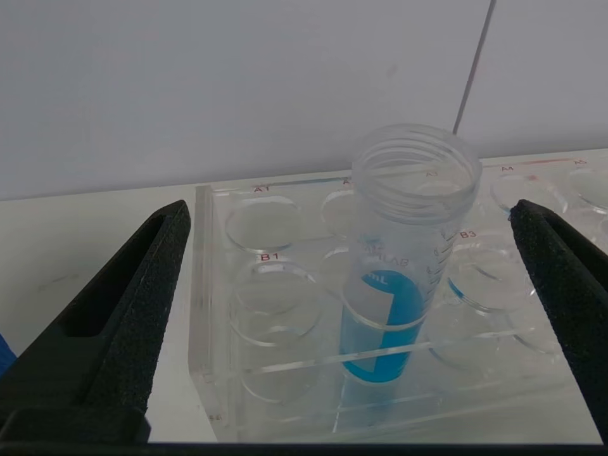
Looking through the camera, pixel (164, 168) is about 10.9 inches away.
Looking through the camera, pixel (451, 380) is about 7.6 inches away.
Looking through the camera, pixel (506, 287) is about 8.6 inches away.
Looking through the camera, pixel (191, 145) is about 10.5 inches away.
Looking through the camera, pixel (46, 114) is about 9.4 inches away.
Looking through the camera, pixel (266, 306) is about 6.6 inches away.
